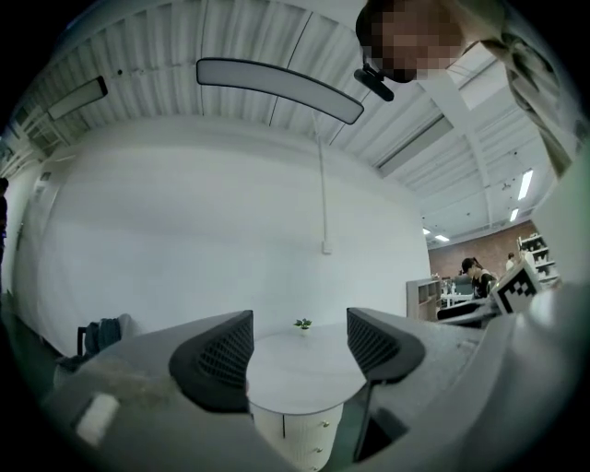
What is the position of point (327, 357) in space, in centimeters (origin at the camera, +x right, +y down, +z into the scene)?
(12.7, 51.8, 48.7)

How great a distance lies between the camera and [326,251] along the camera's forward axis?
3.347 ft

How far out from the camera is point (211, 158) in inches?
35.49

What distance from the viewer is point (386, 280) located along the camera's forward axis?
1.21 metres

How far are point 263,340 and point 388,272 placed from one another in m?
1.27

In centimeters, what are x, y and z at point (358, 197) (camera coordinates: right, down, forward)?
(61.4, -41.4, 133.7)

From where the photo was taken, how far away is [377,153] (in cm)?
142.9

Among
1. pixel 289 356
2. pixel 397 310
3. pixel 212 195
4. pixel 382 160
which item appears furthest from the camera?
pixel 382 160

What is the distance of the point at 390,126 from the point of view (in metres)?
1.05

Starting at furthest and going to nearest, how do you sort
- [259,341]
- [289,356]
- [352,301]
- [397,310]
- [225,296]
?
[397,310]
[352,301]
[225,296]
[259,341]
[289,356]

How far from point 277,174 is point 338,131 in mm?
874

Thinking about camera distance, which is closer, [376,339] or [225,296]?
[376,339]

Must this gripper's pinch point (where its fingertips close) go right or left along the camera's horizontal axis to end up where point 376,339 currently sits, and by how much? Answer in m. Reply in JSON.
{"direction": "right", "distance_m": 0.041}

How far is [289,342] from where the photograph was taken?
643mm

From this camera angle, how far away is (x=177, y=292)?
2.059 feet

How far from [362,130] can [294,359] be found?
1.91 m

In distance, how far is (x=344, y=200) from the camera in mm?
1253

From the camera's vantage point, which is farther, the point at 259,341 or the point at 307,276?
the point at 307,276

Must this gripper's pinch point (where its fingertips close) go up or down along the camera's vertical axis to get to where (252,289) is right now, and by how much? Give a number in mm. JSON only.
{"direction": "down", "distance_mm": 257}

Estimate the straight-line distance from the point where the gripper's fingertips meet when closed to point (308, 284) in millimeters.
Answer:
860

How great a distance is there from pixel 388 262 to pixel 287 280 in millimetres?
1074

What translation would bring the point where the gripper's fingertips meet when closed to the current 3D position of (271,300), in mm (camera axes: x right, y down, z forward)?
(-176, 335, 704)

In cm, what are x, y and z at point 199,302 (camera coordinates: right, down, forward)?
(-57.1, 37.6, 66.2)

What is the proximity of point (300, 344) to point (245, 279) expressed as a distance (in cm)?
48.1

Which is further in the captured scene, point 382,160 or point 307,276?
point 382,160

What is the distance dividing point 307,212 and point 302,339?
866 millimetres

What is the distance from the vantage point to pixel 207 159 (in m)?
0.89
